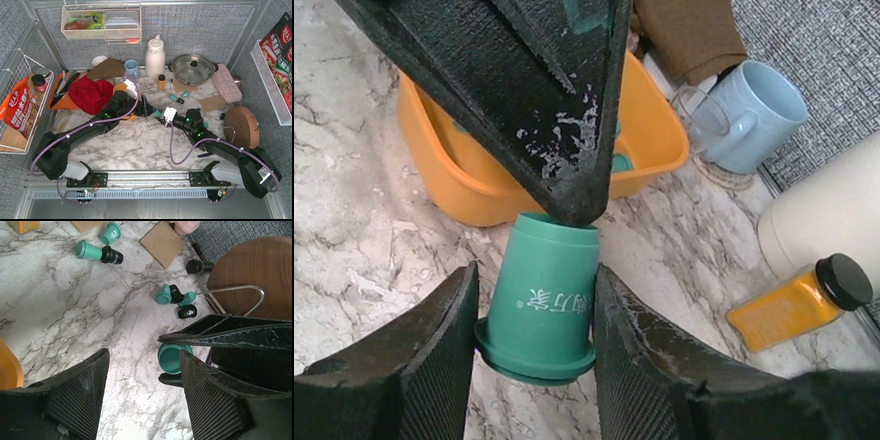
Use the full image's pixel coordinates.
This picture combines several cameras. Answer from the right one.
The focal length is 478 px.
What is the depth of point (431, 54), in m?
0.106
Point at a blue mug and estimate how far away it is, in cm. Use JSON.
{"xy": [746, 119], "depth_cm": 46.3}
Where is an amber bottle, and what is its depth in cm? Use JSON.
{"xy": [795, 301], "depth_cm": 37.1}
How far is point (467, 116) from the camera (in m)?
0.109
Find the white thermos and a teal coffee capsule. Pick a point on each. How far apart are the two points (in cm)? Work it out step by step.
White thermos: pixel (867, 210), depth ≈ 40.9 cm
Teal coffee capsule: pixel (542, 295), depth ≈ 12.4 cm
Gap in the image plane ≈ 28.4 cm
Depth gap = 40.9 - 12.4 = 28.5 cm
Straight-line distance = sqrt(gap in the image plane^2 + depth gap^2) = sqrt(28.4^2 + 28.5^2) = 40.2 cm
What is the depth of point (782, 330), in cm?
38.7
